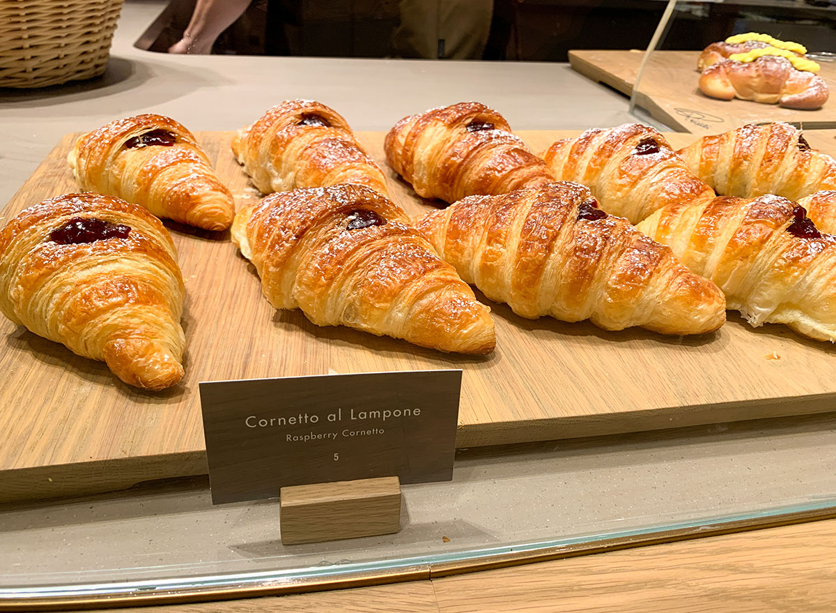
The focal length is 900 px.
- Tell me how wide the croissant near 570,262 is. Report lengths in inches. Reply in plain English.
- About 2.4 in.
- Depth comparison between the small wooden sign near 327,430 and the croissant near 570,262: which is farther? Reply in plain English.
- Looks like the croissant.
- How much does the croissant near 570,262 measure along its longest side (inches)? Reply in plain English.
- Best guess, 5.7 in.
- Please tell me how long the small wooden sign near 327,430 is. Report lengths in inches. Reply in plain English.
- My estimate is 3.4 in.
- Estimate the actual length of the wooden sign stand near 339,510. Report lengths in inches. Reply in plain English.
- It measures roughly 1.7 in.
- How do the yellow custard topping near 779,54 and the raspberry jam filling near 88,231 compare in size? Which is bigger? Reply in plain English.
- The yellow custard topping, at its longest.
